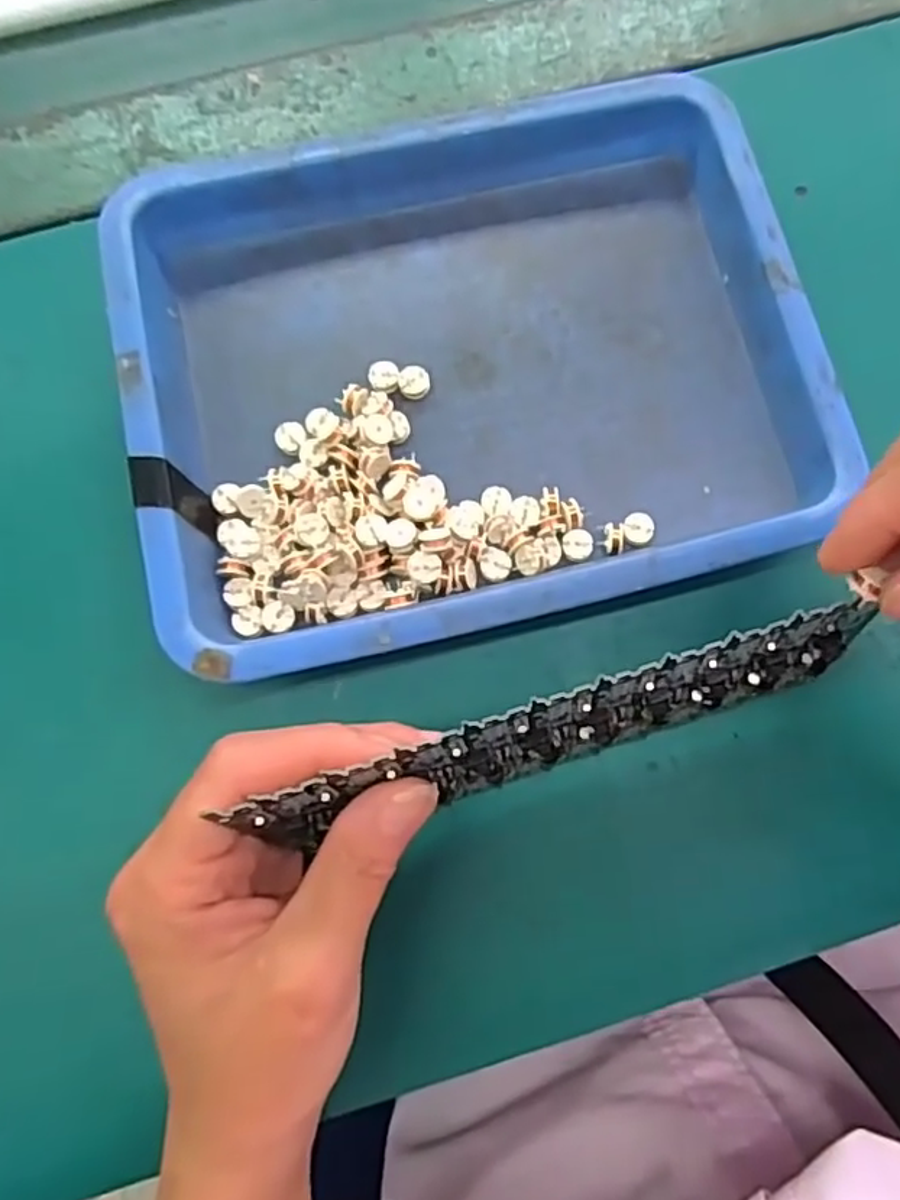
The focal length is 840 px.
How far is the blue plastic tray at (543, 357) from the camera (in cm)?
27.4
